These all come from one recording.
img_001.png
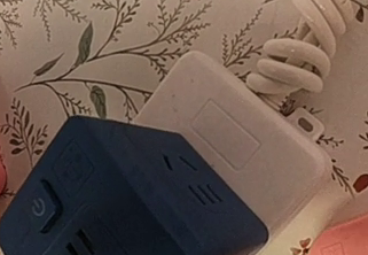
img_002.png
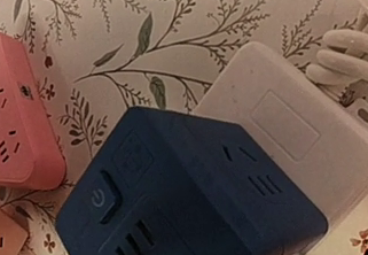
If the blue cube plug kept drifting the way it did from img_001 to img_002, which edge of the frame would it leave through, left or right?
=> Right.
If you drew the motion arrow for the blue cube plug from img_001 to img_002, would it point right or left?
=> Right.
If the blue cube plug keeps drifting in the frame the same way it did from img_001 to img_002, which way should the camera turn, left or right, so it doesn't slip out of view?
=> Right.
